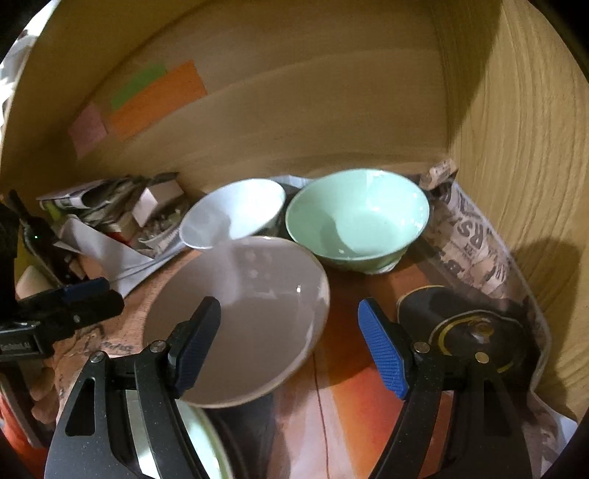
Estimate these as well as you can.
Please tell me the depth of point (191, 278) as seen from the camera. Use a full sentence.
In this image, the depth of point (191, 278) is roughly 21.2 centimetres.
What is the distance between the camera and the mint green bowl @ (357, 217)? Use a full sentence.
The camera depth at the mint green bowl @ (357, 217) is 26.3 centimetres.
Which is farther out, the white bowl @ (236, 214) or the grey bowl @ (239, 317)? Use a full sentence.
Comparing the white bowl @ (236, 214) with the grey bowl @ (239, 317), the object at greater depth is the white bowl.
